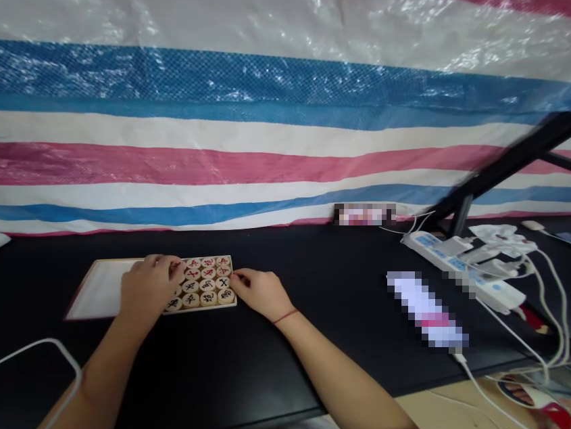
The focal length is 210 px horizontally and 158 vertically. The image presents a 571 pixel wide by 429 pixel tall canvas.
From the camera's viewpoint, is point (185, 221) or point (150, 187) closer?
point (150, 187)

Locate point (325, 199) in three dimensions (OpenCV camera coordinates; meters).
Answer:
(0.086, -0.044, 0.493)

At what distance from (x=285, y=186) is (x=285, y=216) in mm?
156

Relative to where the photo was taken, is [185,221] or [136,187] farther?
[185,221]

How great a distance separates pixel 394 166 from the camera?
1.472 feet

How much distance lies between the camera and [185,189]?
12.97 inches

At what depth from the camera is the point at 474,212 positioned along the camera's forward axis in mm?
687

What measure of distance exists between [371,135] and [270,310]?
0.364 m

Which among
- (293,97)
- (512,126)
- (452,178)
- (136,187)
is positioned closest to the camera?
(293,97)

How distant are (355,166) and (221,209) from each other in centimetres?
26.3

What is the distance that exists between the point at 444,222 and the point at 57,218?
90.7cm

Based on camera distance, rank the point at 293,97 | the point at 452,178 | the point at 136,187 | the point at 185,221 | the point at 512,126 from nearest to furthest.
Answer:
the point at 293,97, the point at 136,187, the point at 185,221, the point at 512,126, the point at 452,178

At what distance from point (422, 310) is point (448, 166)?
0.399m

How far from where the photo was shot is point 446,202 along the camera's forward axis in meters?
0.608

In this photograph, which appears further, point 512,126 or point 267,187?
point 512,126

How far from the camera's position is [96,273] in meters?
0.341

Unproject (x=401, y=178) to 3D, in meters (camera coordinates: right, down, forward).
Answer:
(0.251, -0.104, 0.503)

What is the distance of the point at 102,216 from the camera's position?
34.8cm

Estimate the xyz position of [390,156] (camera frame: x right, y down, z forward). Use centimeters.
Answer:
(18.3, -13.8, 40.5)

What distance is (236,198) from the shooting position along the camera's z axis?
14.84 inches

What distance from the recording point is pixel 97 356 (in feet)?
0.742

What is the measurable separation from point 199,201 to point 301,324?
0.293m

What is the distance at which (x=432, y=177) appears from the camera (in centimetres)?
52.2
